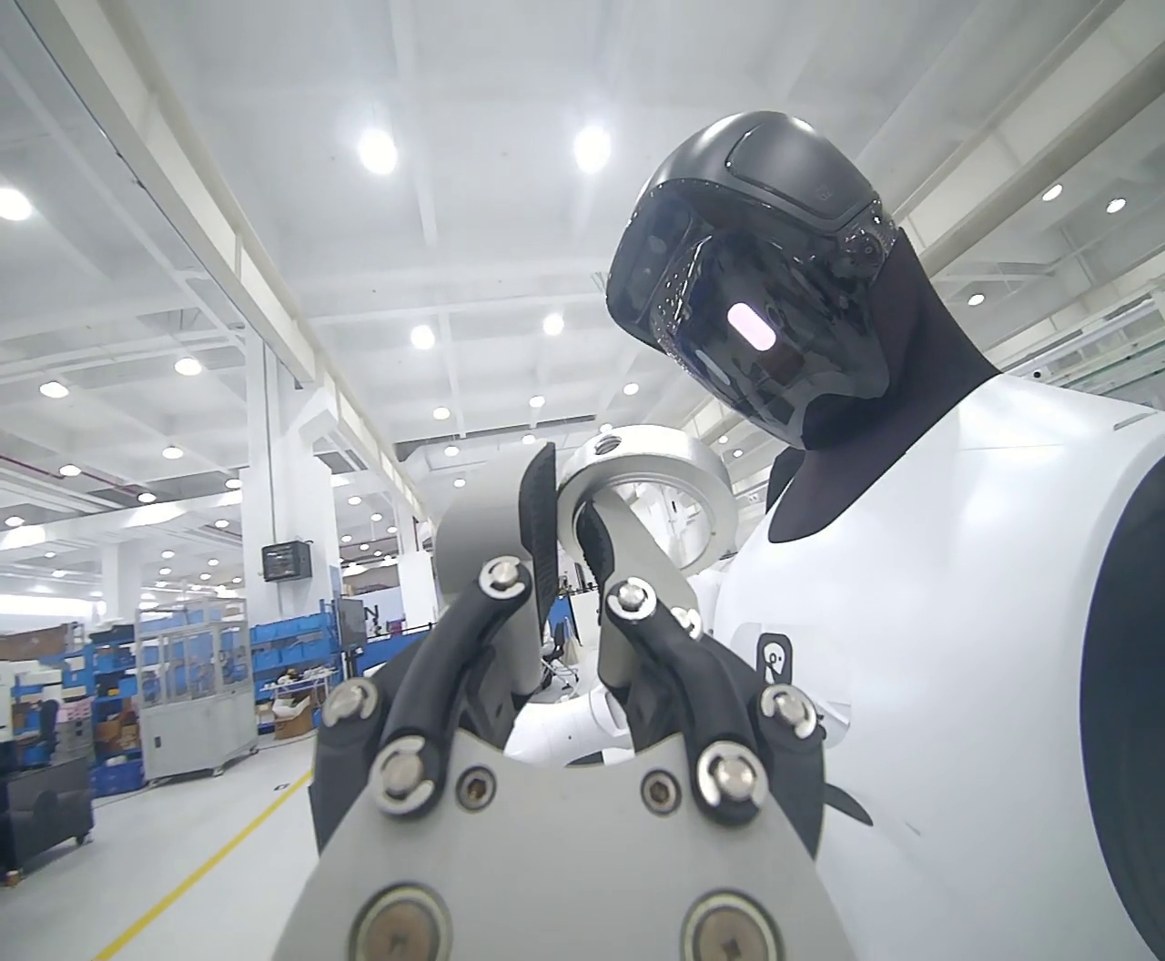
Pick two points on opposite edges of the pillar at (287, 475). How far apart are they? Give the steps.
Physical size ≈ 125.2 cm
Endpoints: (240, 478), (330, 473)
Apparent size = √((330 - 240)² + (478 - 473)²) = 90 px
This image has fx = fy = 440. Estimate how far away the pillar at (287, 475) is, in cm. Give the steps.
Depth = focal length · physical size / apparent size = 440 · 125.2 / 90 = 612.1 cm
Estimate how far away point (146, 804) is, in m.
3.824
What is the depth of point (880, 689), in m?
0.194
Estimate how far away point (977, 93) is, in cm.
417.7
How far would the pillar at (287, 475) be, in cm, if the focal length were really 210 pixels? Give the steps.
Depth = focal length · physical size / apparent size = 210 · 125.2 / 90 = 292.1 cm
